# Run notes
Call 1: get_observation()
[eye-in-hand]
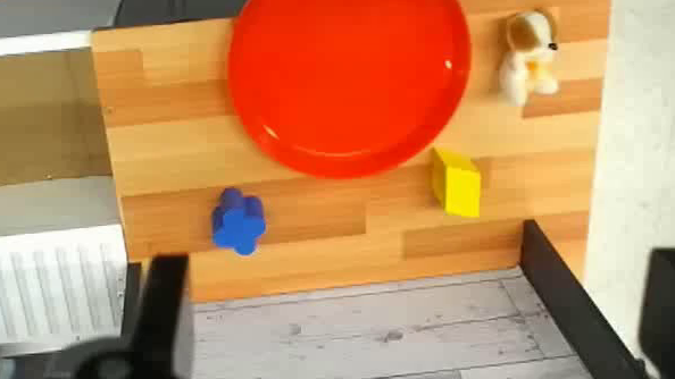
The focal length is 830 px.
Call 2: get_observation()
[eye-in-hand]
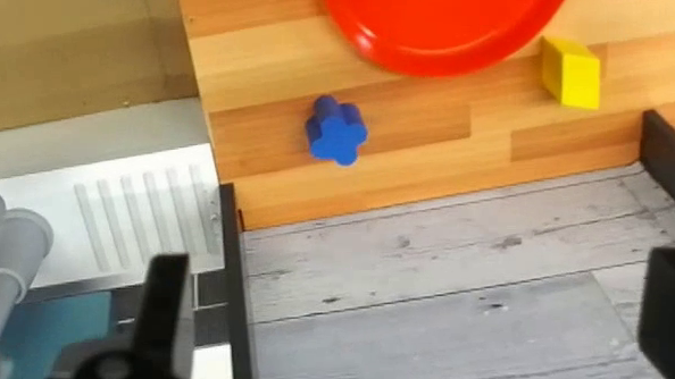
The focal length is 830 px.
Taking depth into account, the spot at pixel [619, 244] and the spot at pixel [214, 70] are thirty-one centimetres apart.
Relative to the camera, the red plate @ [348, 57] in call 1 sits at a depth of sixty-two centimetres.
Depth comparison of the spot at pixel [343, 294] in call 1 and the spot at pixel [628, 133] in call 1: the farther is the spot at pixel [628, 133] in call 1.
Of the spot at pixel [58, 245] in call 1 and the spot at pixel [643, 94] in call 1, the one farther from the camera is the spot at pixel [643, 94] in call 1.
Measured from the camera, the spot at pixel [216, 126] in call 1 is sixty-four centimetres away.
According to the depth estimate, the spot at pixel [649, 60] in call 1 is one hundred twenty-eight centimetres from the camera.
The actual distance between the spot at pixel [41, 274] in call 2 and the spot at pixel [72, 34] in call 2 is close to twenty centimetres.
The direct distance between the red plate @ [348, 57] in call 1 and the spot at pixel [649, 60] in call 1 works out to eighty centimetres.
